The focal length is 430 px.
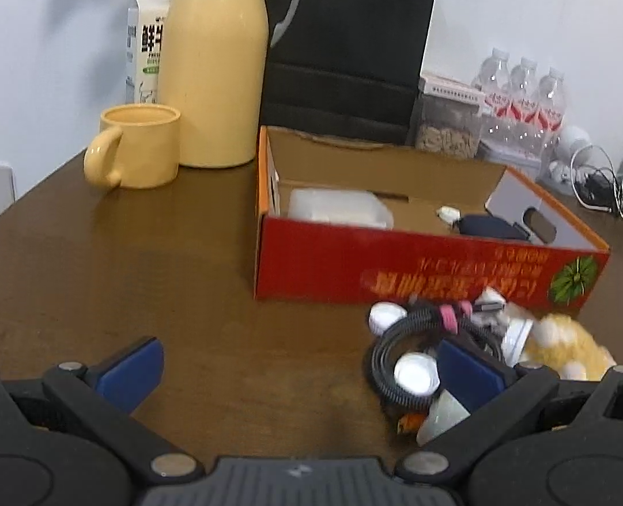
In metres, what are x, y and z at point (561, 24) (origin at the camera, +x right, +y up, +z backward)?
(0.483, 0.429, -0.634)

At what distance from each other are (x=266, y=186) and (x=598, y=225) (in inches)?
23.42

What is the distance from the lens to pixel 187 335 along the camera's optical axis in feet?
0.91

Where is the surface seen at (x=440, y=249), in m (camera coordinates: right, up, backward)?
(0.095, 0.002, -0.309)

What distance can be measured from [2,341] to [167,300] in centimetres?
12.7

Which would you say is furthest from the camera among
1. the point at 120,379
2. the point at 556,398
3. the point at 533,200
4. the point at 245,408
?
the point at 533,200

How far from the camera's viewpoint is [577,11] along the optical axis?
617 mm

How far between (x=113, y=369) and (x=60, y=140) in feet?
2.81

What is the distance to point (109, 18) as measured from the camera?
649 mm

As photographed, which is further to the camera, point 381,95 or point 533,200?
point 381,95

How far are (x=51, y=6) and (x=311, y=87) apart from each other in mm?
559

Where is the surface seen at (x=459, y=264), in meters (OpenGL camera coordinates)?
(0.114, -0.009, -0.319)

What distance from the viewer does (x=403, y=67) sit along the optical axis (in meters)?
0.59

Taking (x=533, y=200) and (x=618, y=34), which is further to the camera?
(x=618, y=34)

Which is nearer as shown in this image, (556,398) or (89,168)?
(556,398)

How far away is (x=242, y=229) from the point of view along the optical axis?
410mm

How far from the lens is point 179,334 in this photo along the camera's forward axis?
276 millimetres

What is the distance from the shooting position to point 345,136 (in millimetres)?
652

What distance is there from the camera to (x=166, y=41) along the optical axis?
45.9cm

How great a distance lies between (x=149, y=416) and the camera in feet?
0.71

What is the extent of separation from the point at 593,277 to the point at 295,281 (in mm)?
284

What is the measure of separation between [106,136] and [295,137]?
0.694ft

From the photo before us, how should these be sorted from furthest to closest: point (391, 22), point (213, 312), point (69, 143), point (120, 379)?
point (69, 143) > point (391, 22) > point (213, 312) > point (120, 379)
